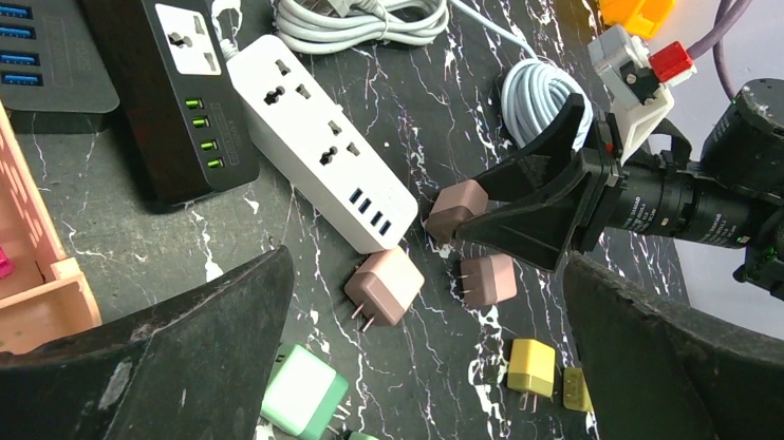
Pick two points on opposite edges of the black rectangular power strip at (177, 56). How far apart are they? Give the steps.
True span ~ 5.4 cm
Opposite edges: (113, 79), (217, 42)
Apparent span = sqrt((217 - 113)**2 + (79 - 42)**2) = 110 px
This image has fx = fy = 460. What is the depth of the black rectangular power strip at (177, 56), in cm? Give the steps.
Depth = focal length * true span / apparent span = 460 * 5.4 / 110 = 22.6 cm
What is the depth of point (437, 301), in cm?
38.2
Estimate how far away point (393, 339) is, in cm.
34.4
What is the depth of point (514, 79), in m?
0.479
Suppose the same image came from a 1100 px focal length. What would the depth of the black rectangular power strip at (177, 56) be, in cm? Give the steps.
Depth = focal length * true span / apparent span = 1100 * 5.4 / 110 = 54.0 cm
